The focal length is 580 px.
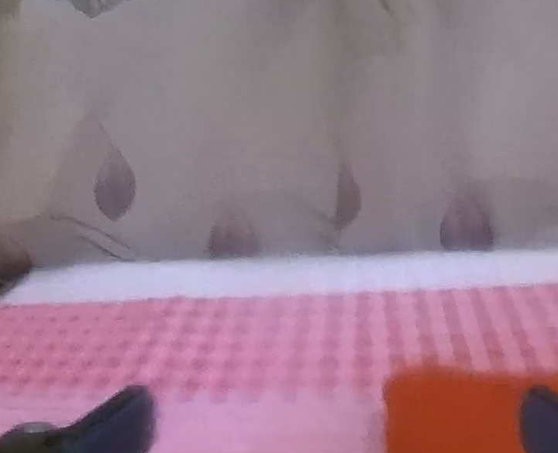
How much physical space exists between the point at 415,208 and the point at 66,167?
38.3cm

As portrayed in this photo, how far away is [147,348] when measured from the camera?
1.574 ft

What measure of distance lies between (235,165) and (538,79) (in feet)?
1.048

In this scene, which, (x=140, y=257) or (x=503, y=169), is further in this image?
(x=140, y=257)

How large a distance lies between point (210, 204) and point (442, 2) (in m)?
0.316

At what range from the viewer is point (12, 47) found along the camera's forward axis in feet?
1.806

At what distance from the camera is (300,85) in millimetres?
555

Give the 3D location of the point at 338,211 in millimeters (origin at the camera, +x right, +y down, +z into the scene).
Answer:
(60, -15, 590)

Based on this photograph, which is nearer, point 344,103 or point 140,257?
point 344,103

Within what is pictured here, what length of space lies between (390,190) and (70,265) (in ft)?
1.264

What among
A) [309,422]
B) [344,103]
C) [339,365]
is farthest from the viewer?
[344,103]

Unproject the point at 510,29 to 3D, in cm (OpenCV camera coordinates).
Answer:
(21.7, -19.2, 50.1)

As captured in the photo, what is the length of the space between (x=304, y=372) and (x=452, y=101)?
0.297 m

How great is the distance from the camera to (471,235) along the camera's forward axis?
0.584 meters

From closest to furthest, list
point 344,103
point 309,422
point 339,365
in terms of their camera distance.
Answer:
point 309,422, point 339,365, point 344,103

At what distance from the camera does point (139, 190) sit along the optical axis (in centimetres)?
63.2

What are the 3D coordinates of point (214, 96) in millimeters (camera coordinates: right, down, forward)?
(-67, -131, 576)

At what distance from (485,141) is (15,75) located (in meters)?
0.495

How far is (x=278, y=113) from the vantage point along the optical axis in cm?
57.0

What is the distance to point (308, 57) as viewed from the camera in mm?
544

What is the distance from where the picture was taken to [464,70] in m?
0.524

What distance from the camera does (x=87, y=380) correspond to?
0.442 metres

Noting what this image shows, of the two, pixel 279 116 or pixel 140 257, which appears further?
pixel 140 257
